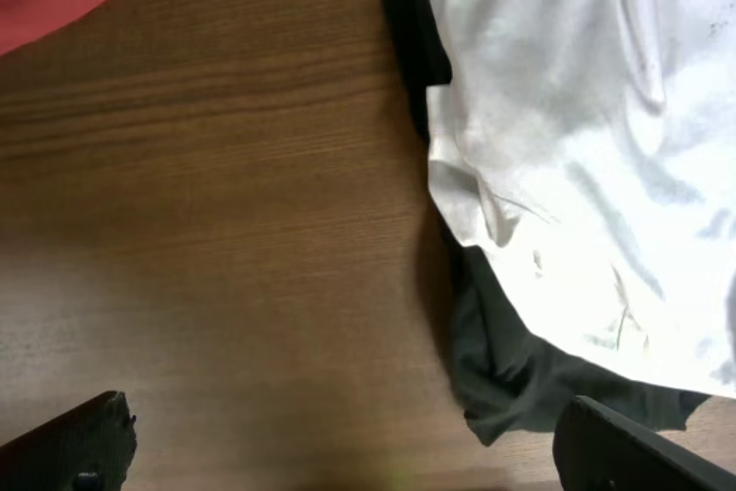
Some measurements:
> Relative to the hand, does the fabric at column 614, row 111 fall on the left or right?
Right.
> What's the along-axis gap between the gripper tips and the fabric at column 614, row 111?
129 mm.
